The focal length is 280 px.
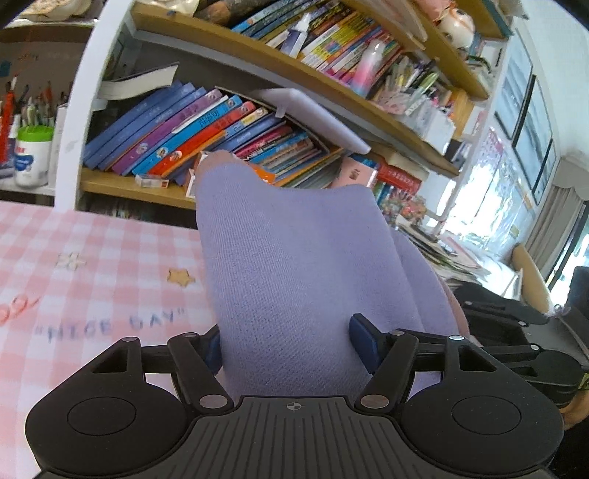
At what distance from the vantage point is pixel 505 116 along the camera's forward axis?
111.4 cm

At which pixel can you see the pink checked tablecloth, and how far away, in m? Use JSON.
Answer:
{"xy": [92, 265], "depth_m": 0.250}

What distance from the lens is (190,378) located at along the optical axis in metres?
0.07

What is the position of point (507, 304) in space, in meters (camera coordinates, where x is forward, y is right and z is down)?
(0.479, 0.482, 0.112)

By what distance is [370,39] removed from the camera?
457 millimetres

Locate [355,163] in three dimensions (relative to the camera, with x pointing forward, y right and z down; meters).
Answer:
(0.548, 0.128, -0.193)

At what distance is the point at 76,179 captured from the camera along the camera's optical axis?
30.2cm

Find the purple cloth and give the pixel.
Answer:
(294, 265)

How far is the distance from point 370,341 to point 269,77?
53.3 cm

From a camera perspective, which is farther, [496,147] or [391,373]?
[496,147]

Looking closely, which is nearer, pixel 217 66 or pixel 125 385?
pixel 125 385

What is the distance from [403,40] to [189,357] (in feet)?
2.36

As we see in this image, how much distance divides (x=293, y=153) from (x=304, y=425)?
1.803 feet

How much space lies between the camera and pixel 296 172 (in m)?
0.56

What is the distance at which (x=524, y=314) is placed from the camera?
457 millimetres

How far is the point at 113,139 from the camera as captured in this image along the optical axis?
0.37 m

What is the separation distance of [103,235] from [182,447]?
0.36 metres

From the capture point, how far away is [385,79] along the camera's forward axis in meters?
0.54
